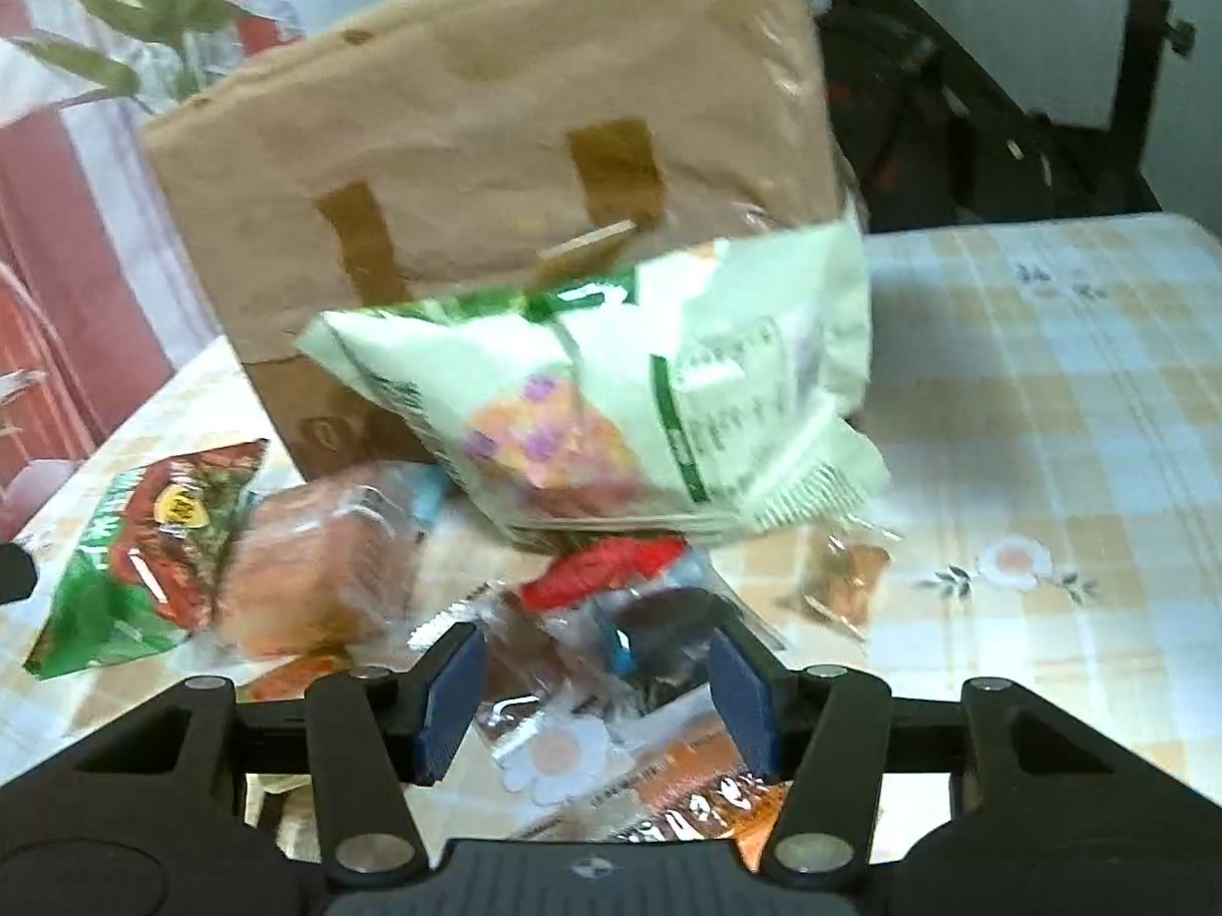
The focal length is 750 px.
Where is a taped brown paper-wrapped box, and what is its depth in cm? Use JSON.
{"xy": [581, 111], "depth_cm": 22.9}
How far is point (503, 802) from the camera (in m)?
0.220
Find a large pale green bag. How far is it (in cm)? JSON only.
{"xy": [688, 392], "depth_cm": 18.9}
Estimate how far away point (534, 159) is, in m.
0.244
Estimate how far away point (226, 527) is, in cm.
30.9
